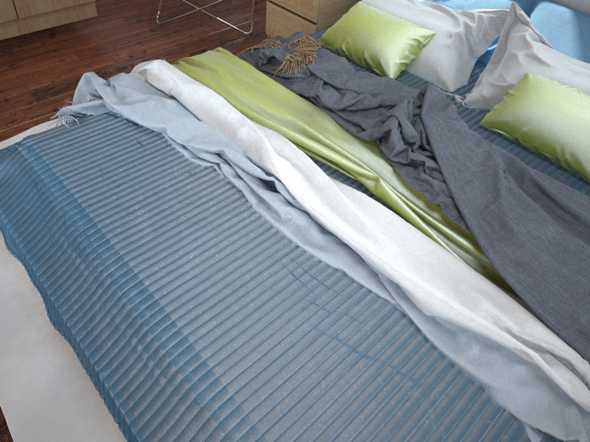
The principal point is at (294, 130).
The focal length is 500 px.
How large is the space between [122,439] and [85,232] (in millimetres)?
550

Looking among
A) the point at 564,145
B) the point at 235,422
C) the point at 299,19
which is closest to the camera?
the point at 235,422

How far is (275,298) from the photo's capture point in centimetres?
132

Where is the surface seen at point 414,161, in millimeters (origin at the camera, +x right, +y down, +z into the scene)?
(388, 103, 1632)

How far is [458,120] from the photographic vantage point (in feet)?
5.90

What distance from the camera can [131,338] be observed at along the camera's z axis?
4.08 feet

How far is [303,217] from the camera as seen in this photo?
1508 millimetres

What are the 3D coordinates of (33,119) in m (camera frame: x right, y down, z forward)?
(-1.24, -0.05, 2.37)

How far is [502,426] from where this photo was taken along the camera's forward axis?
109cm

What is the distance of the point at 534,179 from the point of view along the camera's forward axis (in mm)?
1537

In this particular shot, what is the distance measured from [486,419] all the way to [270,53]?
1.56 m

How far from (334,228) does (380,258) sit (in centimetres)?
16

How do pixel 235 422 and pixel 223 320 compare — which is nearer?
pixel 235 422

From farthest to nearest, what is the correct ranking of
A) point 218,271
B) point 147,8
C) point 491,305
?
point 147,8 → point 218,271 → point 491,305

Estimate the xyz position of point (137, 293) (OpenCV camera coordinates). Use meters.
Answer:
(-0.41, 0.43, 1.31)

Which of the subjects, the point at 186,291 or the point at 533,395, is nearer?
the point at 533,395

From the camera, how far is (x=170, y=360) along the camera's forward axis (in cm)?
118

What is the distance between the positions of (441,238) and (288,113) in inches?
27.7

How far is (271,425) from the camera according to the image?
1.07 metres

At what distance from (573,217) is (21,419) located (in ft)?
5.24

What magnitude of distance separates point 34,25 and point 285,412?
2.54m

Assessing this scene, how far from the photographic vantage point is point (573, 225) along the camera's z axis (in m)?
1.44

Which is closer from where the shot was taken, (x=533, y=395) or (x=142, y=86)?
(x=533, y=395)
